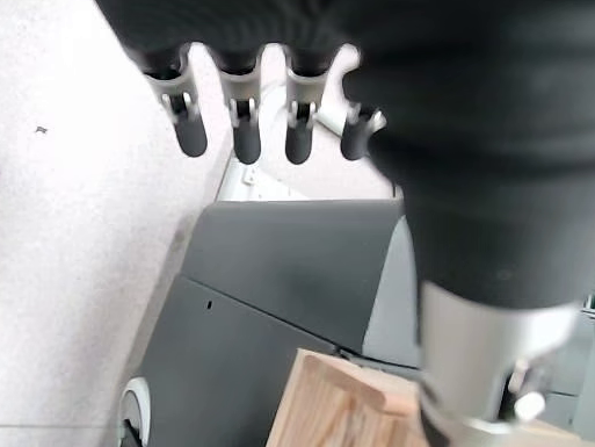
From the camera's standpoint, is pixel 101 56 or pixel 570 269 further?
pixel 101 56

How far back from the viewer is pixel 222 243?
0.438 metres

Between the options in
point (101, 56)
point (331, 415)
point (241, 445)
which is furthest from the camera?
point (101, 56)

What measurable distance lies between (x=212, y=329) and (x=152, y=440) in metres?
0.151

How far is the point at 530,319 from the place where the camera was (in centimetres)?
6.1

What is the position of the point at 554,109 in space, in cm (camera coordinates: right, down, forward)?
(3.1, -1.4, 4.7)

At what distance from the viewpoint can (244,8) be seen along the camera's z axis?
71 millimetres

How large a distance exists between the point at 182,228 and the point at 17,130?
239 millimetres

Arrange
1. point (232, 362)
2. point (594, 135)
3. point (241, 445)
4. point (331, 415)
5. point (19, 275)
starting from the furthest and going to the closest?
1. point (19, 275)
2. point (232, 362)
3. point (241, 445)
4. point (331, 415)
5. point (594, 135)

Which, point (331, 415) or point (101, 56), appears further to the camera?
point (101, 56)

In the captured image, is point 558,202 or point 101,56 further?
point 101,56

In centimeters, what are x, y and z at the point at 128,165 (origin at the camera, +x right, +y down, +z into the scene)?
(-24.7, -8.3, 53.7)

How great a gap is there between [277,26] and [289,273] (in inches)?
10.27

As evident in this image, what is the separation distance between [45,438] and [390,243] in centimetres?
51.9

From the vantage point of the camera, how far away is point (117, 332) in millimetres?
511

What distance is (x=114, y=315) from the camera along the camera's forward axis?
1.671 feet

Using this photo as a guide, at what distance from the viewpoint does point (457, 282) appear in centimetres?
6.3

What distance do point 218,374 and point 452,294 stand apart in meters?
0.324

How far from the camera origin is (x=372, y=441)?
0.149 m

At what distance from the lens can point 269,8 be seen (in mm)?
69

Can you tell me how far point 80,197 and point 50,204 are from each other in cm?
3.7

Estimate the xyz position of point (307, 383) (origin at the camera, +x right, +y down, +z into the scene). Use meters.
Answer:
(0.006, 0.084, 0.183)

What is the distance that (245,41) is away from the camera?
0.080m
